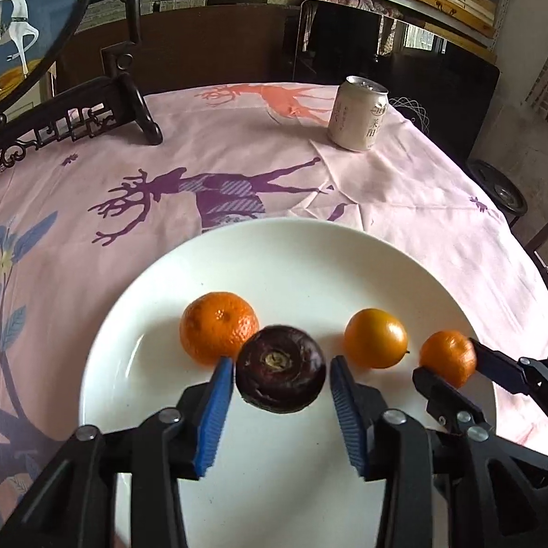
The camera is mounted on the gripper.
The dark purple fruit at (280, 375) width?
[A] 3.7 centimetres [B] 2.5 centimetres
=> A
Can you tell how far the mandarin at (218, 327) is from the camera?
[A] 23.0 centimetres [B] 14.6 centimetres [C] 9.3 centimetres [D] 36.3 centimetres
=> B
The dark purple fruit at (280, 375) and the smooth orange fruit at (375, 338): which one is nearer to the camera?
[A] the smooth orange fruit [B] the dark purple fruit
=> B
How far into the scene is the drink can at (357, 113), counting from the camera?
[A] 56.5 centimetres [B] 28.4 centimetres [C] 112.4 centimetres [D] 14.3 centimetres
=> B
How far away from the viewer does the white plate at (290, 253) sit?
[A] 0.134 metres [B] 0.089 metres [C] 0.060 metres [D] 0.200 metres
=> D
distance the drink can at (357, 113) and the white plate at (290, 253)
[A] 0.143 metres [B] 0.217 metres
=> B
